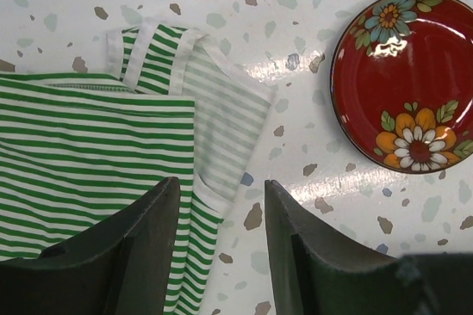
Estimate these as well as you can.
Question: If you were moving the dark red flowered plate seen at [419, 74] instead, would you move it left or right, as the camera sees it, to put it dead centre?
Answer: left

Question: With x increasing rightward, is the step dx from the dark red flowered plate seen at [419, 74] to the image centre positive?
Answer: no

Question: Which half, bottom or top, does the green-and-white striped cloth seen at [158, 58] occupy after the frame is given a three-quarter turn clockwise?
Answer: bottom

